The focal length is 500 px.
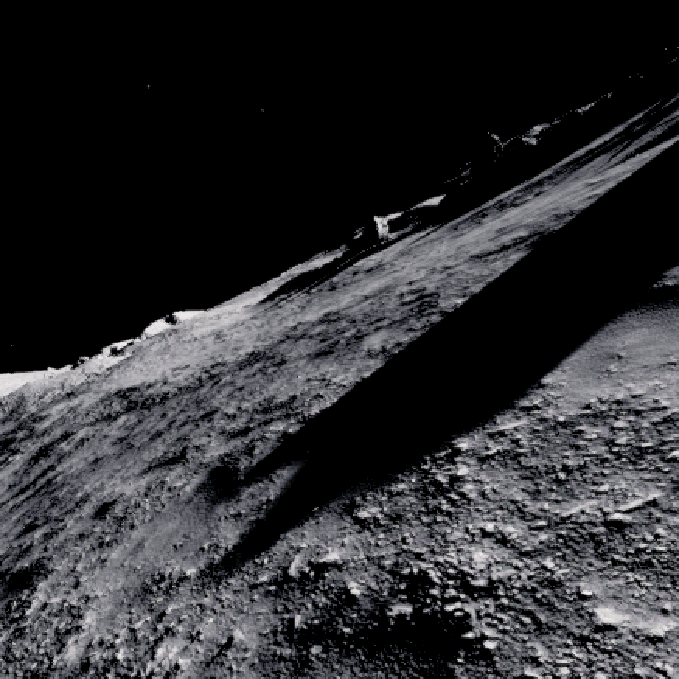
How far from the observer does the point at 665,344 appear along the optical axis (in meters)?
2.88

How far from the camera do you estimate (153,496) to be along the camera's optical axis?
5.77 meters

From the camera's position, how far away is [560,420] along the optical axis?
2727 mm

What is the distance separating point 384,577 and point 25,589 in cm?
454

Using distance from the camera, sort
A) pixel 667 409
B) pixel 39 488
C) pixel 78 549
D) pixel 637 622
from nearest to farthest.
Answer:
pixel 637 622 → pixel 667 409 → pixel 78 549 → pixel 39 488

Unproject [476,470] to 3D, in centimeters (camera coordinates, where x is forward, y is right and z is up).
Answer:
(272, 77, -74)

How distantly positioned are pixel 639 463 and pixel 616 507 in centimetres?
28

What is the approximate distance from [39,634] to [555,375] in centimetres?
428

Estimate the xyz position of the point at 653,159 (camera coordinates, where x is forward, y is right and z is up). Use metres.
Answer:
(9.60, 6.18, 3.52)

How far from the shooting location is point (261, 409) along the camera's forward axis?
23.5 ft

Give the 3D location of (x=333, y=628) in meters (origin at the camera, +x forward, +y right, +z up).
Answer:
(2.15, -0.02, -1.29)

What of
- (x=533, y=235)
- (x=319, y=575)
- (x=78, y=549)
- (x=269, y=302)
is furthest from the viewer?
(x=269, y=302)

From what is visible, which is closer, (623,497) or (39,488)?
(623,497)

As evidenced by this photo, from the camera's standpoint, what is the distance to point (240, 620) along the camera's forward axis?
8.50 feet

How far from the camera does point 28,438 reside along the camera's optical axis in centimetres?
2464

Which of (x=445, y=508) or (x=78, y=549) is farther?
(x=78, y=549)

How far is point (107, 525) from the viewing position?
5622 mm

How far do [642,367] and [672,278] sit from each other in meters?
1.40

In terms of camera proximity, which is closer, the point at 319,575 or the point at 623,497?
the point at 623,497

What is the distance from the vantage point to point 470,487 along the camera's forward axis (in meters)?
2.59

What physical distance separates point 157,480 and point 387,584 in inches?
192

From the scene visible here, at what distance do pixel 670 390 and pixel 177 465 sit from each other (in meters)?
5.82

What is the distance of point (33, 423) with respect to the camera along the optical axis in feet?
96.9
